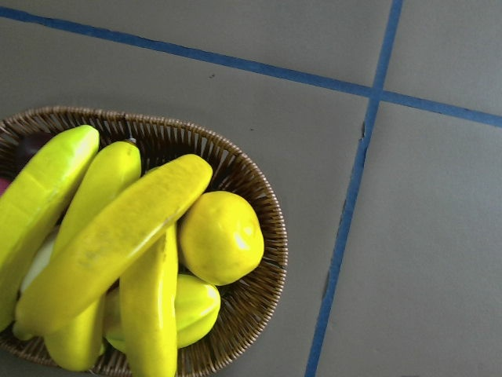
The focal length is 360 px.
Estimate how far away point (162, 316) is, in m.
0.256
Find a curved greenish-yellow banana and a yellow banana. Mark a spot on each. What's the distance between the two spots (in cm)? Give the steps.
Curved greenish-yellow banana: pixel (133, 221), depth ~ 23.5 cm
Yellow banana: pixel (149, 282), depth ~ 25.7 cm
Offset across the image ~ 4.5 cm
Depth offset = 25.7 - 23.5 = 2.2 cm
Distance = sqrt(offset across the image**2 + depth offset**2) = sqrt(4.5**2 + 2.2**2) = 5.0 cm
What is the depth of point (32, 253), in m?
0.278
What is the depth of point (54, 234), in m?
0.292
